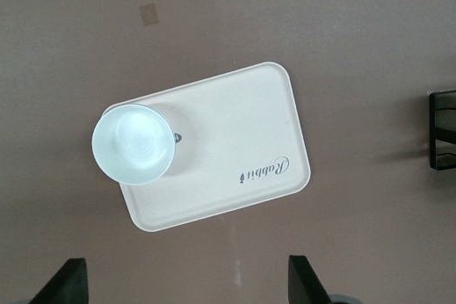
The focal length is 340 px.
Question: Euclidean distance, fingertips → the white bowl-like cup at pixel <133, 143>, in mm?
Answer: 385 mm

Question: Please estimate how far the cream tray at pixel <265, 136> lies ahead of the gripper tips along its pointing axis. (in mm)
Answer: 393 mm

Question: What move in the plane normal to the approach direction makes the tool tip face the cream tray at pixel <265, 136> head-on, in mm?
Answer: 98 mm to the right / 25 mm up

